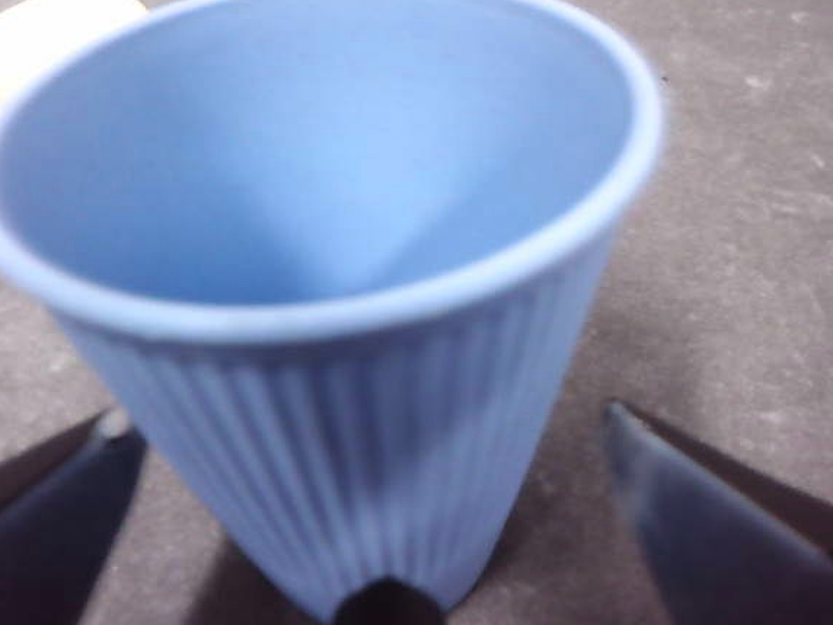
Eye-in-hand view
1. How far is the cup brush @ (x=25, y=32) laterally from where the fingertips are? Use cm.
Left: 14.0cm
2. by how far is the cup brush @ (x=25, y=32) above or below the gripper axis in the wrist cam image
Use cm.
Up: 7.1cm
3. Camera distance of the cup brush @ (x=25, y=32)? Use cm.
26.3cm
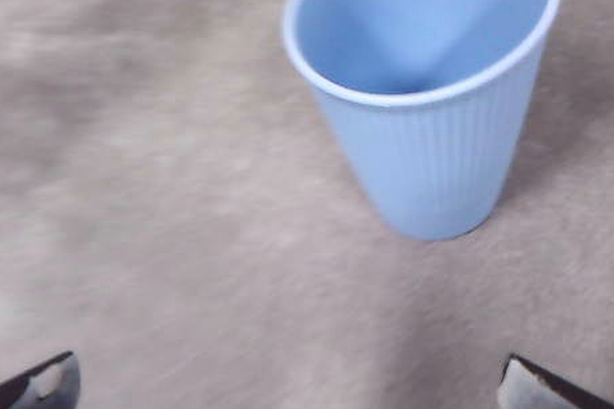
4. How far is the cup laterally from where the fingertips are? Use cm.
Right: 3.9cm
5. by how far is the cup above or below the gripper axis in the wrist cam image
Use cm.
Up: 4.8cm
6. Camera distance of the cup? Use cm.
17.2cm
